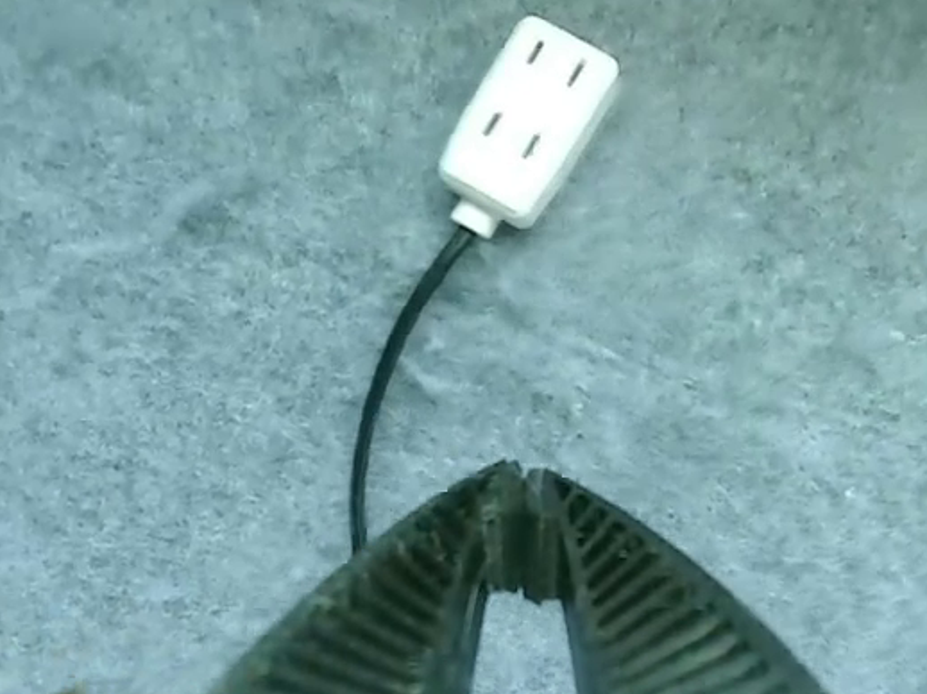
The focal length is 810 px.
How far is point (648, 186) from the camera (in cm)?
23.6
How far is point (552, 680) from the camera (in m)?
0.232
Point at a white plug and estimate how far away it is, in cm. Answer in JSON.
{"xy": [544, 97], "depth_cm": 21.7}
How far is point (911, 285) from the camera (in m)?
0.234
